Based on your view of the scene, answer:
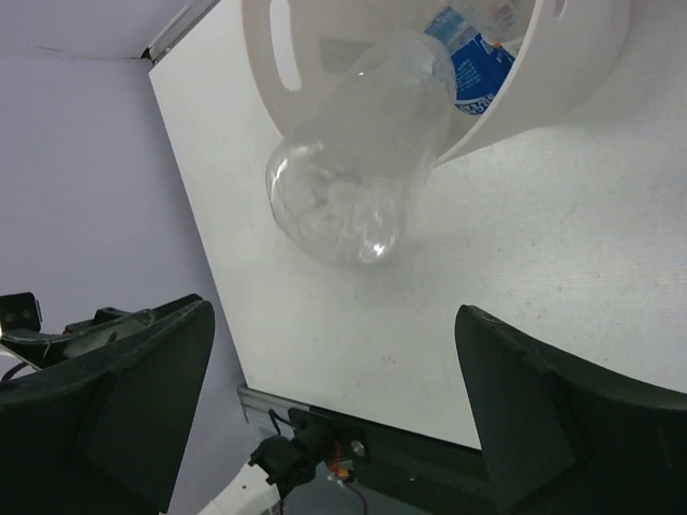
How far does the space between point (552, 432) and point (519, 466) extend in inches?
0.81

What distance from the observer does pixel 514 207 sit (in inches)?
17.03

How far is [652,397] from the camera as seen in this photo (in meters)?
0.068

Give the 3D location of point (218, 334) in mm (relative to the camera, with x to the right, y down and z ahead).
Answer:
(-278, 177, 956)

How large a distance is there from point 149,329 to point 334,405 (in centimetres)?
68.7

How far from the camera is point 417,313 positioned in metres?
0.562

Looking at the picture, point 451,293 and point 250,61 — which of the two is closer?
point 250,61

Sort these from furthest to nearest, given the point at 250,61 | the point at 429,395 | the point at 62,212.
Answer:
the point at 62,212, the point at 429,395, the point at 250,61

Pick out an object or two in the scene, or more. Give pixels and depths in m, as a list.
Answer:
- blue-labelled bottle [472,67]: 0.335 m

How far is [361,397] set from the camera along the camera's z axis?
2.272 ft

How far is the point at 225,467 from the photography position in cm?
95.7

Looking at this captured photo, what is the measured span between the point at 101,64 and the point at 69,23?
14.7cm

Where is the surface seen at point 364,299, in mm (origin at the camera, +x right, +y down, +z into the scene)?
(34, 64, 622)

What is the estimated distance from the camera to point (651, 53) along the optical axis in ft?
1.066

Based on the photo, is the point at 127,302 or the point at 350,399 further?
the point at 127,302

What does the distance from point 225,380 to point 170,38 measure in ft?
2.364

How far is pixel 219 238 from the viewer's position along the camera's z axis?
854mm

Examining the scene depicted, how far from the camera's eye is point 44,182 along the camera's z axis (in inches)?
29.30
